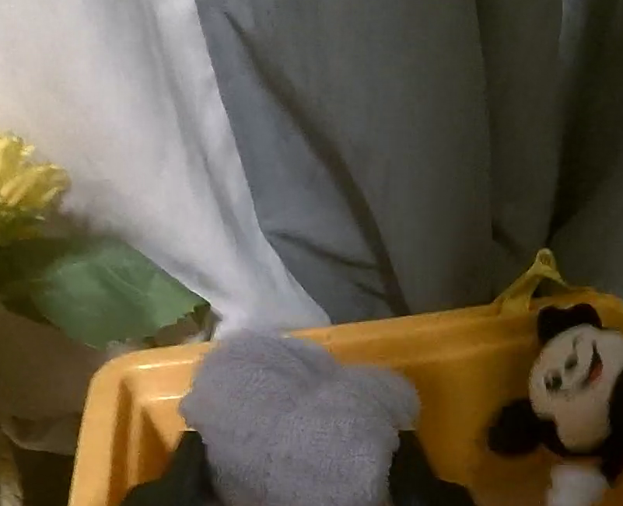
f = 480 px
[request] Between the rolled pale-grey towel located at <296, 446> and the orange bin located at <460, 337>, what's the distance?
[reply] 0.143 m
[request] camera to the spot at pixel <214, 452> distance pls
[reply] 0.108 m
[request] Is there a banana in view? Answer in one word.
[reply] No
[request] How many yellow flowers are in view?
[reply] There is one yellow flower, partly in view at the left edge.
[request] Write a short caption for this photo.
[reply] A gripper holds a grey fuzzy cloth over a yellow-orange bin, with a smiling black-and-white toy face at the right.
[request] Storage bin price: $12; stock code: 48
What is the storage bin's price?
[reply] The storage bin's price is $12.
[request] Which is farther out, the rolled pale-grey towel located at <296, 446> or the spot at pixel <206, 7>?
[reply] the spot at pixel <206, 7>
[request] Tell me how far it is between the spot at pixel <442, 299> and the spot located at <576, 376>.
[reply] 0.114 m
